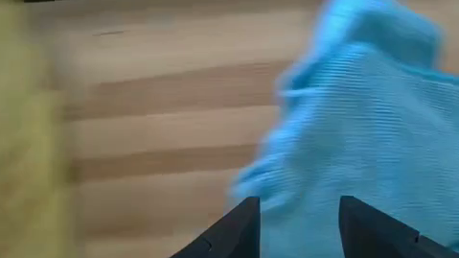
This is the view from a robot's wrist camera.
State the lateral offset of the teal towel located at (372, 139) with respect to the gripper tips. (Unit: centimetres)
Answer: right by 4.8 centimetres
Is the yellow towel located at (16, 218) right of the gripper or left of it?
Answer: left
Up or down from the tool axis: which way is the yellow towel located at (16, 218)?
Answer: down
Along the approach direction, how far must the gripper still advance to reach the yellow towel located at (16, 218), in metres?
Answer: 0.058 metres
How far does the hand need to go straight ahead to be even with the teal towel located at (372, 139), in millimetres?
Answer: 84 millimetres
